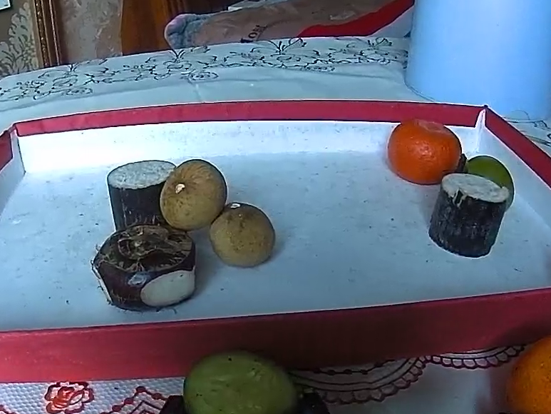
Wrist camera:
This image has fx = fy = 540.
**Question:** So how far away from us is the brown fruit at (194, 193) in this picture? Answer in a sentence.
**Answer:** Relative to the camera, the brown fruit at (194, 193) sits at a depth of 21.9 cm.

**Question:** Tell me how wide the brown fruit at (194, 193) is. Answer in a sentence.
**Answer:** Width-wise, the brown fruit at (194, 193) comes in at 3.1 cm.

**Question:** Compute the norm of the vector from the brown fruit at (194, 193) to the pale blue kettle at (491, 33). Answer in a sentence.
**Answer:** The real-world distance between the brown fruit at (194, 193) and the pale blue kettle at (491, 33) is approximately 33.4 cm.

